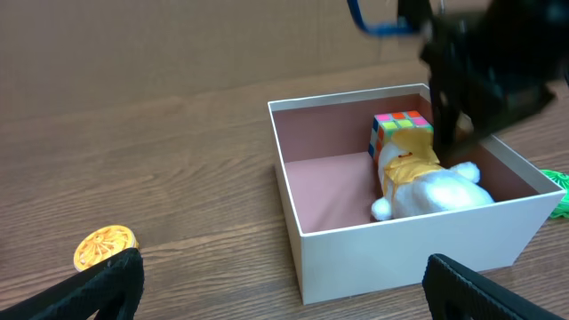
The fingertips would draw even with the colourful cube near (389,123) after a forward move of 253 millimetres.
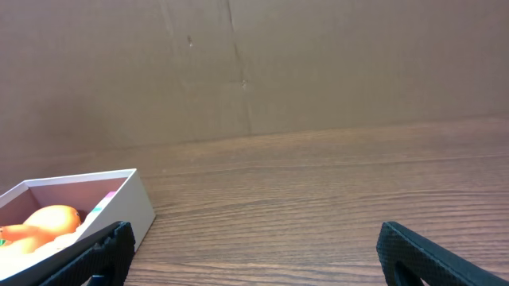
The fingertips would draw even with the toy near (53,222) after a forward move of 202 millimetres.
